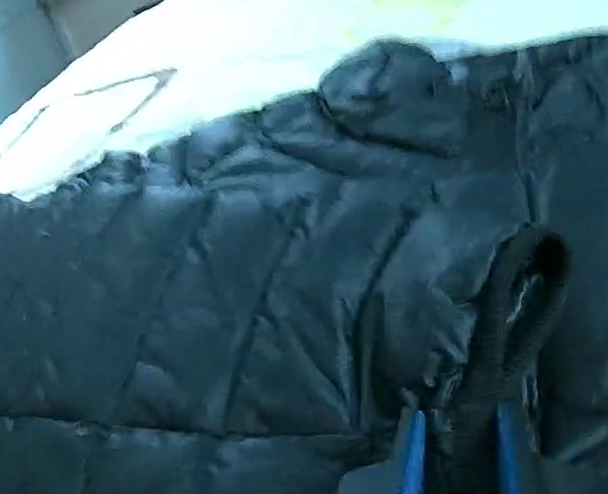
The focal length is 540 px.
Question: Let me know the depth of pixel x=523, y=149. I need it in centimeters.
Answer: 20.4 cm.

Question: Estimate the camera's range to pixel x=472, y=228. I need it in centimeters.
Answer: 17.8 cm.

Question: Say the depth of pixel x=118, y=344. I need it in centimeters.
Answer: 18.5 cm.

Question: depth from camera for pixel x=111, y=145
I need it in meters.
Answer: 0.407 m.

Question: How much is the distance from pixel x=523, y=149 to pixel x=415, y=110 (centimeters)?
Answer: 5.9 cm.

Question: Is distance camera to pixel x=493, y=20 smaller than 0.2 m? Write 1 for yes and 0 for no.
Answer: 0

